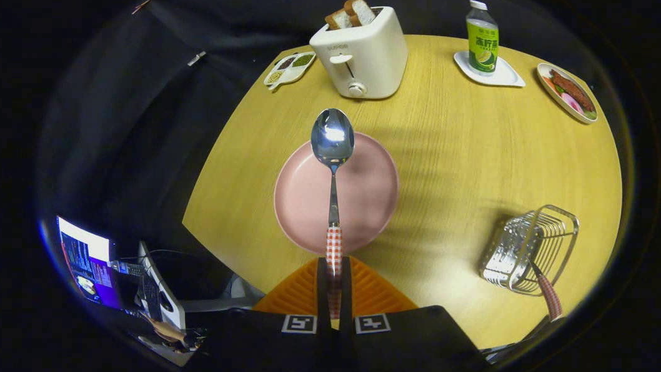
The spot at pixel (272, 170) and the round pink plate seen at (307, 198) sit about 117 mm from each other.
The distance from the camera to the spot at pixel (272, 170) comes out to 398 mm.
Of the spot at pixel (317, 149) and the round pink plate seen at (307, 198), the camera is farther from the round pink plate seen at (307, 198).
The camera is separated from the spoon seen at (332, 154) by 177 mm.
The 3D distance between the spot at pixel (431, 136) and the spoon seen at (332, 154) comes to 199 mm.
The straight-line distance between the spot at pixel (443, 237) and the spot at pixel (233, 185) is 429 mm.
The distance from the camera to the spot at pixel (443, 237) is 229 mm.
